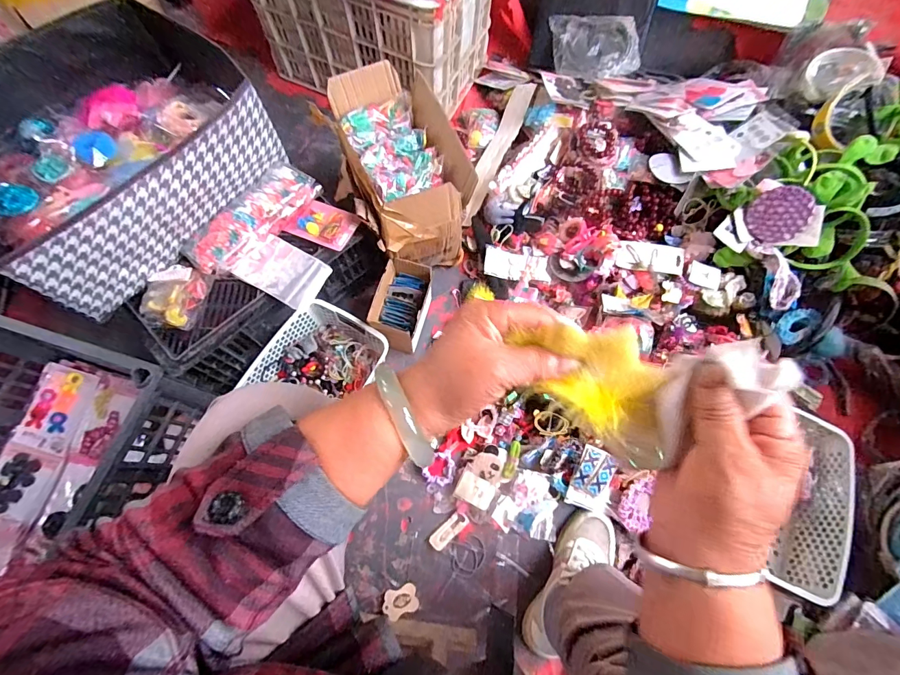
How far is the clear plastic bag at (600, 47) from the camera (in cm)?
96.8
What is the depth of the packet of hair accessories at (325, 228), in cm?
69.6
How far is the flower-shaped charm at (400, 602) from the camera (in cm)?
66.8
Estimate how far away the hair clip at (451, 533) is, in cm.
71.0
